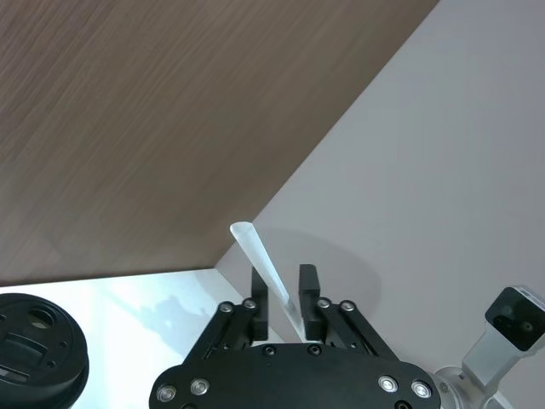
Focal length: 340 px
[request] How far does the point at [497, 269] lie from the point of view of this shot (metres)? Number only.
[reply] 0.601
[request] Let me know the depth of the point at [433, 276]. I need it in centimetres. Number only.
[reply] 64.7
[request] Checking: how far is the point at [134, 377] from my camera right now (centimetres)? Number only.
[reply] 37.9
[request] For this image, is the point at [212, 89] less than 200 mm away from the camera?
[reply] No
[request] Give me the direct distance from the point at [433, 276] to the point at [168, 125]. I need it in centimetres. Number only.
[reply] 55.6
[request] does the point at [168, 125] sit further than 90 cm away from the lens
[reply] No
